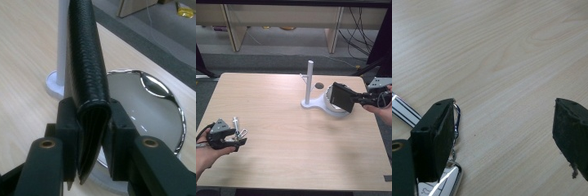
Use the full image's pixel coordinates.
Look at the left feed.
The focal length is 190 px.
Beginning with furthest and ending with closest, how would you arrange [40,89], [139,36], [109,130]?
1. [139,36]
2. [40,89]
3. [109,130]

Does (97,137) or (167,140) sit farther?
(167,140)

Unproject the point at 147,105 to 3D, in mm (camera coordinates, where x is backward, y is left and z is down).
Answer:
(-229, -55, 9)

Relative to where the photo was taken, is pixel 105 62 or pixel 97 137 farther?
pixel 105 62

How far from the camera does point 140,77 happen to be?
0.239m

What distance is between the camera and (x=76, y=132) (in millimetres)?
75

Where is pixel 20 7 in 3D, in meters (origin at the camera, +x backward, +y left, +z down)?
(-0.490, 0.206, -0.241)

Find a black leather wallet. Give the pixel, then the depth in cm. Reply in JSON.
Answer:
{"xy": [84, 60], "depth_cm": 9.4}

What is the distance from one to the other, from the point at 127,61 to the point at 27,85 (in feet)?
0.724

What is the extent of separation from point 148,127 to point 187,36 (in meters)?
1.861

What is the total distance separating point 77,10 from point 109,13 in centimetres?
182.9

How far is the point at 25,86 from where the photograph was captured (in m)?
0.340

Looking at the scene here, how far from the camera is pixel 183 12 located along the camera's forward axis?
208.9 cm

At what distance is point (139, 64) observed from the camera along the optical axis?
43.9 cm

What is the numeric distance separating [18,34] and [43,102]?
20.2 centimetres

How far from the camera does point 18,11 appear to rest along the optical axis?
1.573 ft

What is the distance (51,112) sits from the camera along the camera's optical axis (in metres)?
0.319

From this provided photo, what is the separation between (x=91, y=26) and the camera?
0.127m
